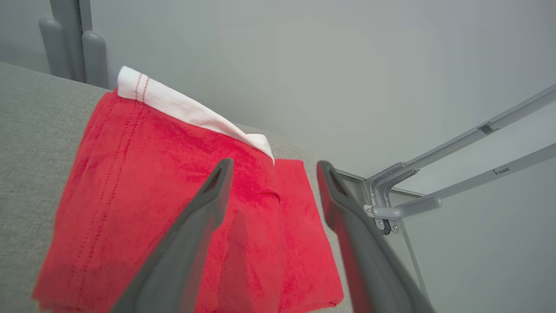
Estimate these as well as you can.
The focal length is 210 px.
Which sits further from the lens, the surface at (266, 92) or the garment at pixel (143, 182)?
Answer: surface at (266, 92)
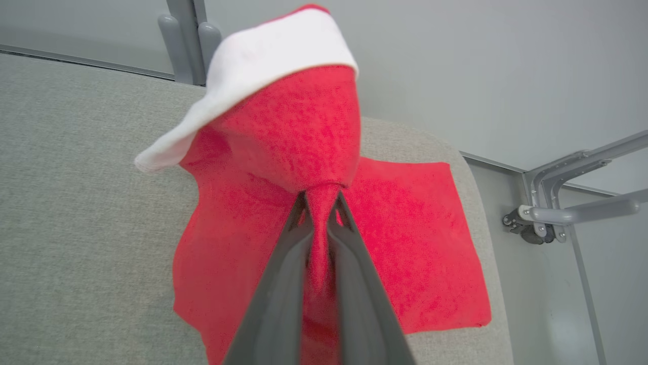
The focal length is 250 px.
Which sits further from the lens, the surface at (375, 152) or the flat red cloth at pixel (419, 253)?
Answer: surface at (375, 152)
